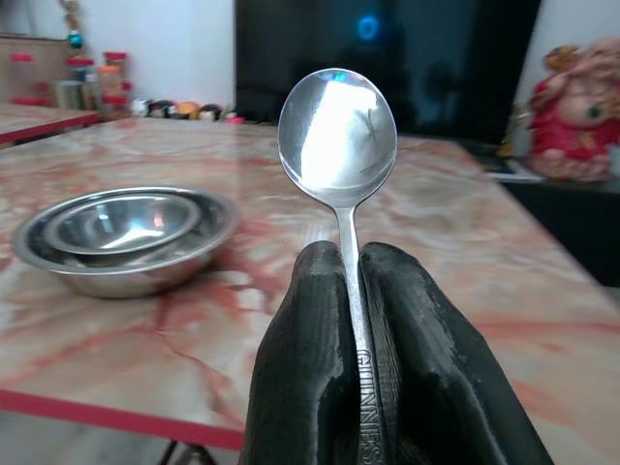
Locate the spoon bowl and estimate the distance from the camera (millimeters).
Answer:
(337,127), 128 millimeters

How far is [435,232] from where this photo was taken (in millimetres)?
442

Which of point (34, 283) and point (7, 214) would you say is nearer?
point (34, 283)

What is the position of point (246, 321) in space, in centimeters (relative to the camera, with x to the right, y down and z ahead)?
(-4.5, 6.6, 27.8)

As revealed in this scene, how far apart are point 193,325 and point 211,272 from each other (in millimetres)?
68

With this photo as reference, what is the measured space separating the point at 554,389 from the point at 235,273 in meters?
0.240

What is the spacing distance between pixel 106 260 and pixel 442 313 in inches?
10.45

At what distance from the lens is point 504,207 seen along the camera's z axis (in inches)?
20.86

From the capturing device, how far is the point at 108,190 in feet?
1.206

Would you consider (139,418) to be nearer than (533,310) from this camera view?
Yes

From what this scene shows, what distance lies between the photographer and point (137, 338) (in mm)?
257

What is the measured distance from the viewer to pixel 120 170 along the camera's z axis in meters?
0.597

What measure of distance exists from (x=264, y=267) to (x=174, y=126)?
0.692 m

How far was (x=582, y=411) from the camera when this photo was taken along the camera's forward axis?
0.221 meters

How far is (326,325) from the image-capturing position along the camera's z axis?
6.4 centimetres

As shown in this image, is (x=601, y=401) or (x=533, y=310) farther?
(x=533, y=310)

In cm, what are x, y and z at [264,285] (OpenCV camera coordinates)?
(-3.6, 4.7, 32.2)

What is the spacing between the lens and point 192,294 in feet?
0.995
